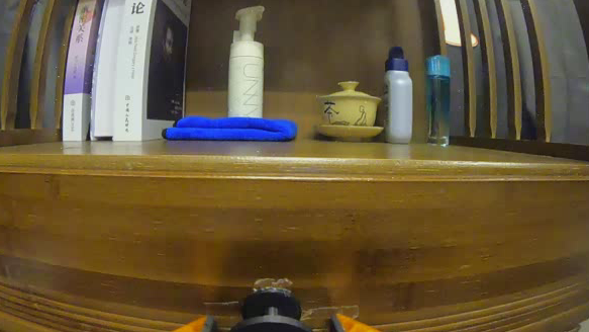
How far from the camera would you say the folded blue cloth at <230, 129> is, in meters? The camera is 0.341 m from the folded blue cloth at <230, 129>.
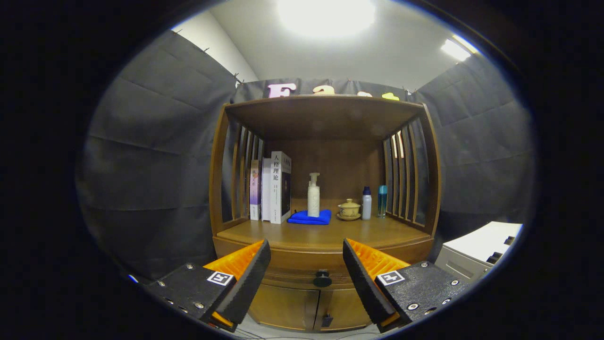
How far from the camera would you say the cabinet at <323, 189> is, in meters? The camera is 0.639 m from the cabinet at <323, 189>.
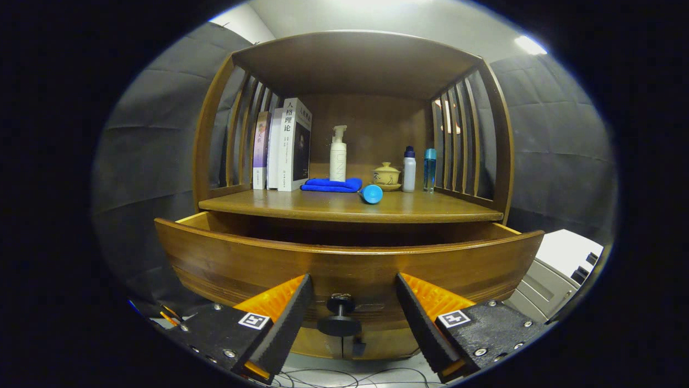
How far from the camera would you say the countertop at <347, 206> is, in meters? The camera is 0.269 m from the countertop at <347, 206>.
